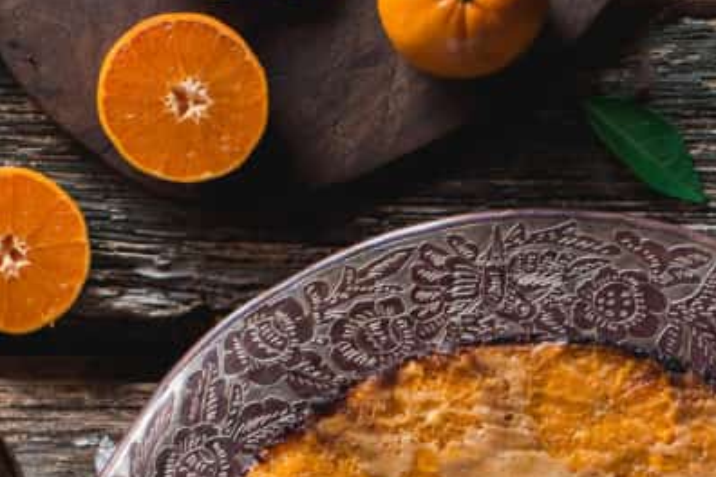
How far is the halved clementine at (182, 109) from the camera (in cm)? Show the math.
Opposite edges: (95, 99), (269, 99)
Real span ≈ 5.9 cm
Apparent span = 269 - 95 = 174 px
Focal length ≈ 2940 px
Depth = focal length * real span / apparent span = 2940 * 5.9 / 174 = 99.7 cm
